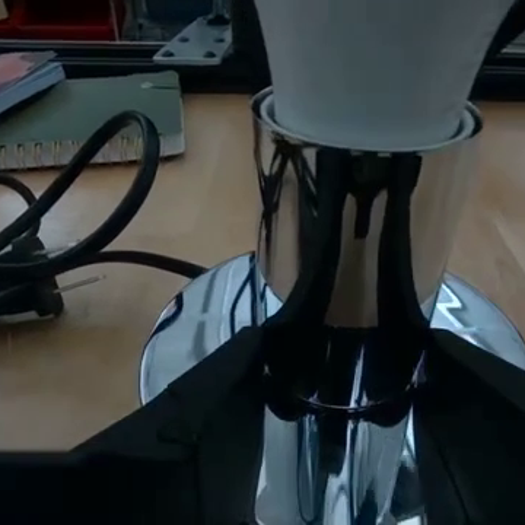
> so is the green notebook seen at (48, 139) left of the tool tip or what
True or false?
true
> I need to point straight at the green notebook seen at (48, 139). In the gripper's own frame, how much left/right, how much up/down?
Left by 0.170 meters / up by 0.028 meters.
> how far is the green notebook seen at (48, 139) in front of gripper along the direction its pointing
About 0.209 meters.
